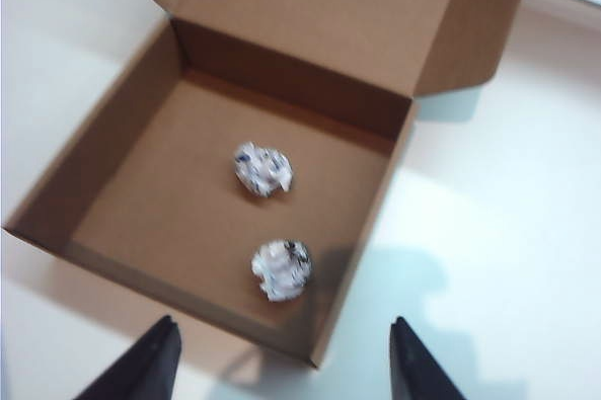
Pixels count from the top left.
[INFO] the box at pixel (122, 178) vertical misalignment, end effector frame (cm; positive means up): -11.8
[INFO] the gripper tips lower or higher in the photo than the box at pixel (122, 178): lower
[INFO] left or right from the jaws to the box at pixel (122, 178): left
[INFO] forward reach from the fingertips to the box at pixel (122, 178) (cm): 22.7
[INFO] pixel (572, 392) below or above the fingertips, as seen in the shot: below
